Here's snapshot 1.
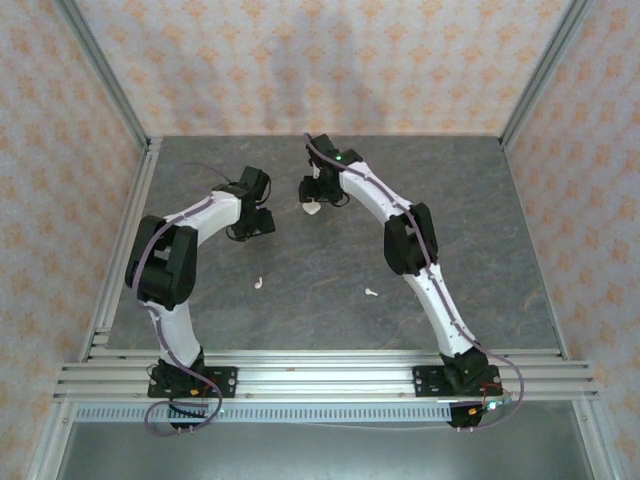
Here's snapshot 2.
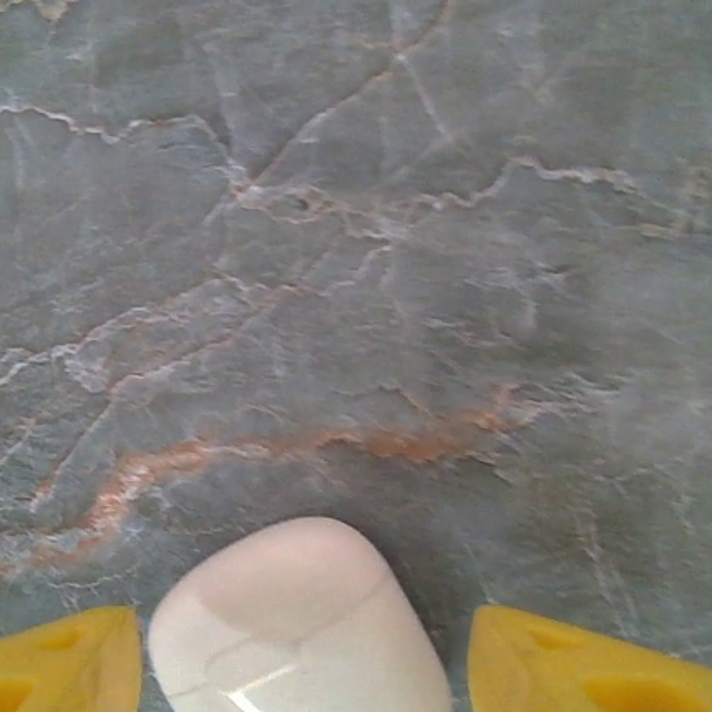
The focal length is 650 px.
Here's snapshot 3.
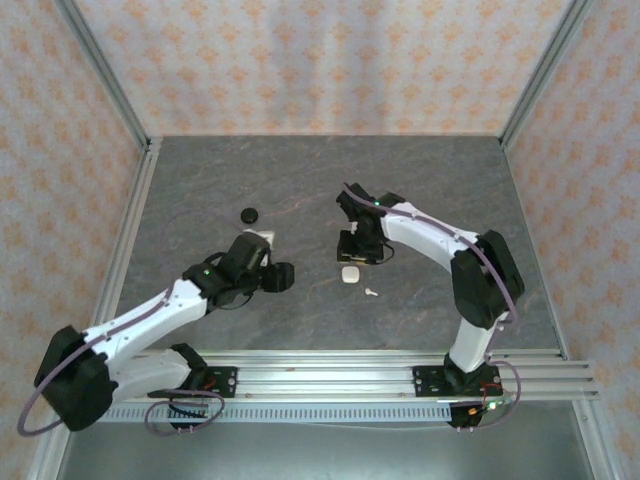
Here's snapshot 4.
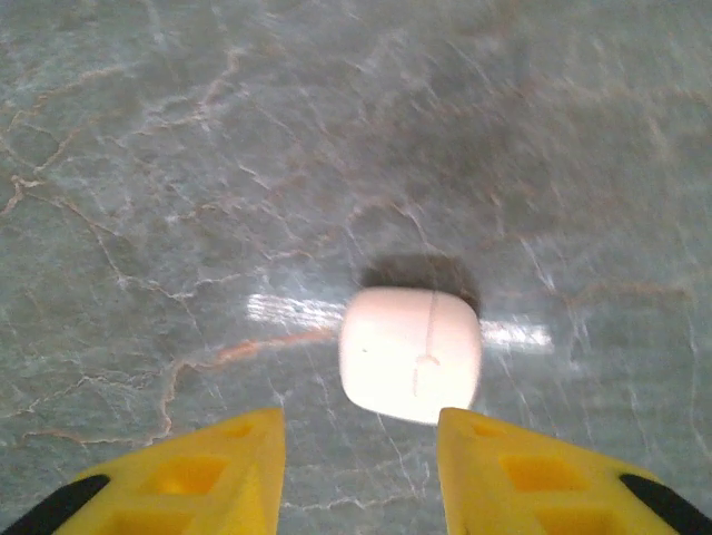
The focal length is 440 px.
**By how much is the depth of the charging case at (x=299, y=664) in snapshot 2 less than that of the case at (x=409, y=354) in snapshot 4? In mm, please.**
28 millimeters.

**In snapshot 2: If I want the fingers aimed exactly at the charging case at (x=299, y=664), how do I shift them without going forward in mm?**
1 millimeter left / 10 millimeters down.

